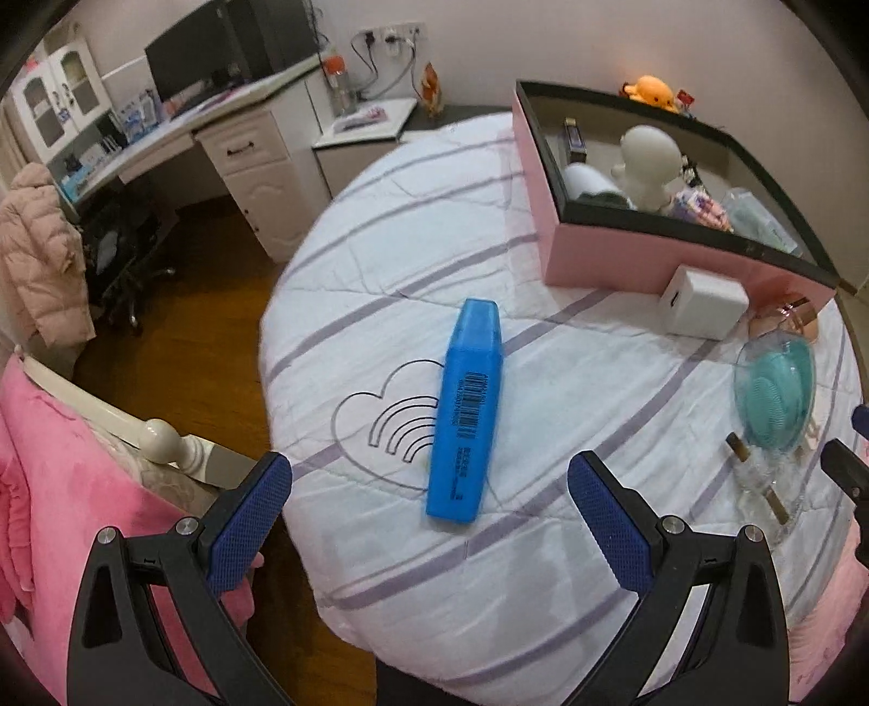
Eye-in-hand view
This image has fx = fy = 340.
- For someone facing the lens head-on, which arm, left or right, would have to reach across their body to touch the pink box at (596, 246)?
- Right.
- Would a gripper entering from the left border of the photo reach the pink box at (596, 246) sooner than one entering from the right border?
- No.
